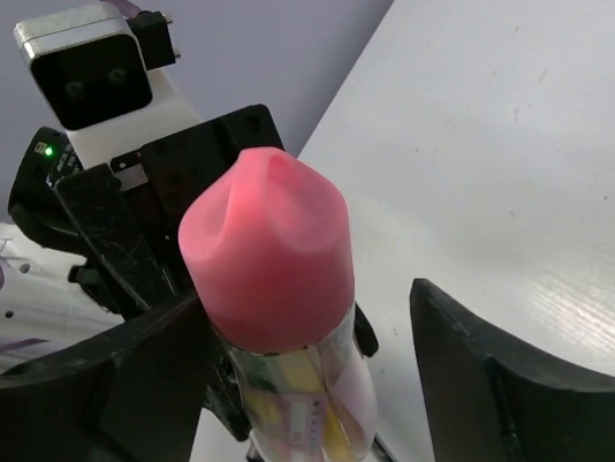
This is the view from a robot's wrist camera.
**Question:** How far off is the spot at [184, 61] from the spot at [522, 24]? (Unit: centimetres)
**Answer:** Roughly 48 cm.

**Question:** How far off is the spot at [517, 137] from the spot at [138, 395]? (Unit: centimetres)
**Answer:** Roughly 44 cm.

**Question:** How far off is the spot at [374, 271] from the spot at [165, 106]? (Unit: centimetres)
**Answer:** Roughly 34 cm.

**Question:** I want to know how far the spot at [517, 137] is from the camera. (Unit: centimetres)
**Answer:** Roughly 43 cm.

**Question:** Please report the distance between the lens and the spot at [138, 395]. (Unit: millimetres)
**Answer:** Roughly 89 mm.

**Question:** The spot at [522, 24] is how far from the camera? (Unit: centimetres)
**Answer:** Roughly 49 cm.

